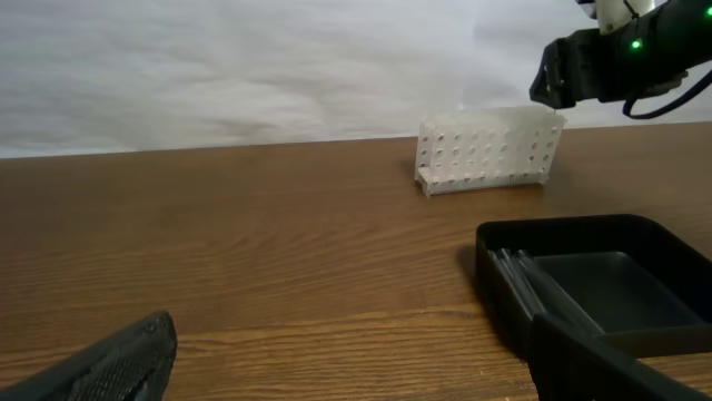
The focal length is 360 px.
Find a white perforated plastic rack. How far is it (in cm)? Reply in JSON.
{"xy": [485, 148], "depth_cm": 46.3}
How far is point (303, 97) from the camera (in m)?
0.59
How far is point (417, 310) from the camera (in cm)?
31.5
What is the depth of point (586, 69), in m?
0.34
